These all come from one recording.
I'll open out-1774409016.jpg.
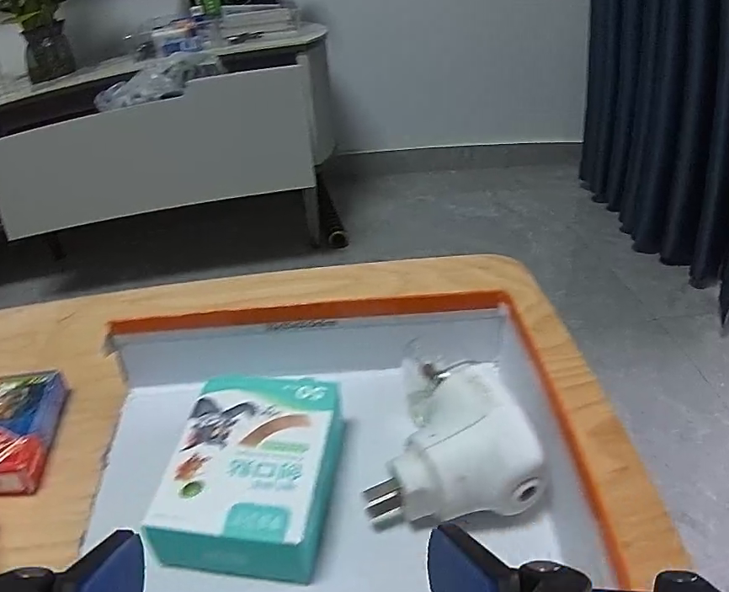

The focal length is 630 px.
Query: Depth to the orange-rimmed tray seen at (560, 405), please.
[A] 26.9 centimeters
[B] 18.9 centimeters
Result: A
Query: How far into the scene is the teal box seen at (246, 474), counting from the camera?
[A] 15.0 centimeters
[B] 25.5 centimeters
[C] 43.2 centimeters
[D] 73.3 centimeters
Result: B
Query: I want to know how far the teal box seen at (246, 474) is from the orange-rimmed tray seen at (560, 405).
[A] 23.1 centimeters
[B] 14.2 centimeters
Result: B
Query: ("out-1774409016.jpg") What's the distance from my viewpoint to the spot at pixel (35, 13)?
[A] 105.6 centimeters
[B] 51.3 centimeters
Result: A
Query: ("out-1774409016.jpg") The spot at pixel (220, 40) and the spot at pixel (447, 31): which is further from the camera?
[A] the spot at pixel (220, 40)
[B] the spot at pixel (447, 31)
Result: B
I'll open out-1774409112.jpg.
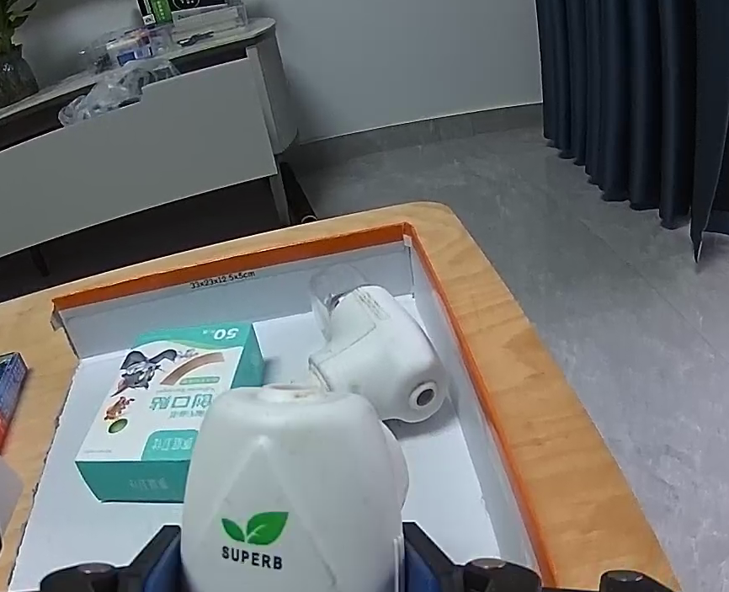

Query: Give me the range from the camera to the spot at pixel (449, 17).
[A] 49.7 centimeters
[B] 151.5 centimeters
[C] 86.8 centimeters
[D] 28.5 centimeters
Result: B
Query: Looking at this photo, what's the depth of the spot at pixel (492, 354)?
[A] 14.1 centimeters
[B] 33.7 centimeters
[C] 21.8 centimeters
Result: B
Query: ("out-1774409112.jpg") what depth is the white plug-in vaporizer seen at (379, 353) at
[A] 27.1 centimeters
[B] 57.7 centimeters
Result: A
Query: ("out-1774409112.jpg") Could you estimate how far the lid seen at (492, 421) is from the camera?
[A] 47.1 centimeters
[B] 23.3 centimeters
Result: B
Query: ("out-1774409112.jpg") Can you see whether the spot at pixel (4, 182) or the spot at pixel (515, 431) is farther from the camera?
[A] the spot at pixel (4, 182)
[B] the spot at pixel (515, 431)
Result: A
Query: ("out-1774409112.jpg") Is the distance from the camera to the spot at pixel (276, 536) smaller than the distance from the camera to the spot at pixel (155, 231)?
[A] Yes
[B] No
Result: A
